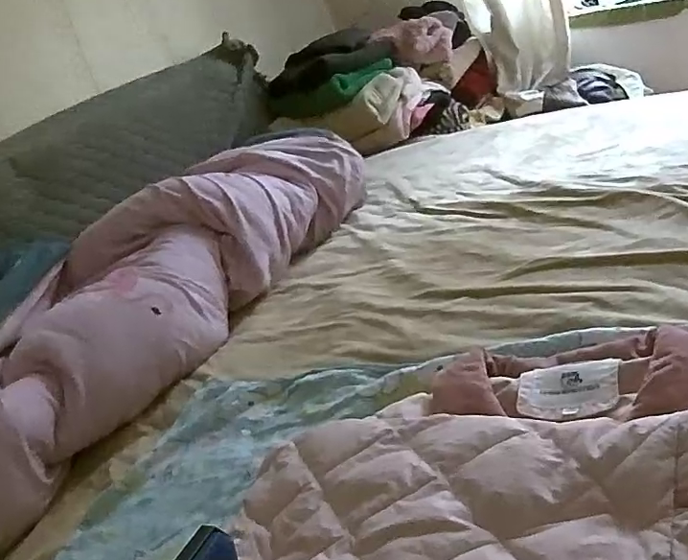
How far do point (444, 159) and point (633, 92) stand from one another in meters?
1.11

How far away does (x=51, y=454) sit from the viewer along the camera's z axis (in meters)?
0.77

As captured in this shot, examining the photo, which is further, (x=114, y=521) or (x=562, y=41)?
(x=562, y=41)

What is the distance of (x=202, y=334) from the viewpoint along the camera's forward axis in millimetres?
952

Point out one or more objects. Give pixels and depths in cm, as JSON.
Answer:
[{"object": "pink quilted padded jacket", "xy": [575, 540], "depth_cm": 27.5}]

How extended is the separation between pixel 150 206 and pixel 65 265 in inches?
9.29

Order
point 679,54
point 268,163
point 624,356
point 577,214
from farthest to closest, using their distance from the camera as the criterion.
1. point 679,54
2. point 268,163
3. point 577,214
4. point 624,356

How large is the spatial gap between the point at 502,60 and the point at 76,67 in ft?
5.50

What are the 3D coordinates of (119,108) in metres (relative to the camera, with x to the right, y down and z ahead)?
(-0.730, -0.554, 1.732)

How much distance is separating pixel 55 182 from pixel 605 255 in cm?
139.3

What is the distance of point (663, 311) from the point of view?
535 mm

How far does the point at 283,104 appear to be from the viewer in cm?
208.9

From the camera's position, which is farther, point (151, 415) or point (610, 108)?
point (610, 108)

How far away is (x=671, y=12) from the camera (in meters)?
2.13

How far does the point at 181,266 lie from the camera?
95.6 cm

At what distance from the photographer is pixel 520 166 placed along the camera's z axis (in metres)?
1.21

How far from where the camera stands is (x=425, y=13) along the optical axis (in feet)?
8.06

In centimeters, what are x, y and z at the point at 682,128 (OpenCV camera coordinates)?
(66.4, -33.6, 103.1)
